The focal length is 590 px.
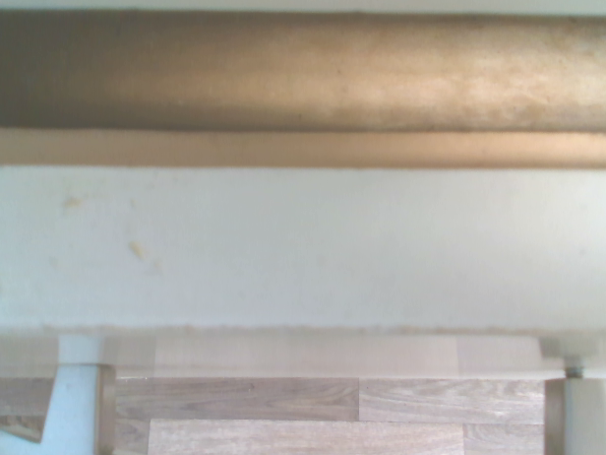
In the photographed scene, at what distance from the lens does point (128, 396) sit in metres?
0.890

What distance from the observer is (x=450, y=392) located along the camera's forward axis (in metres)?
0.895

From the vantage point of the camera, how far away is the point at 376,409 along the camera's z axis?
34.96 inches

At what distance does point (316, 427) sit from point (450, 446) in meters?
0.195

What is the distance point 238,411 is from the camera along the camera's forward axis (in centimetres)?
88.6

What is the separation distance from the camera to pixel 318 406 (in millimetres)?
888

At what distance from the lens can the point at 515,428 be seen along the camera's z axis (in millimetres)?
881

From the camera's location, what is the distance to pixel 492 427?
0.882 m

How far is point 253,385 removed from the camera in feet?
2.940

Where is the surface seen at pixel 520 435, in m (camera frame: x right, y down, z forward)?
(0.317, 0.303, 0.879)

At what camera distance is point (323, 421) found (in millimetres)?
883

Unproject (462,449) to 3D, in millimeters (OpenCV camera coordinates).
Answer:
(232, 322, 874)

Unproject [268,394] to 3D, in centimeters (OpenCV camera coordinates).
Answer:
(-5.2, 24.8, 89.3)
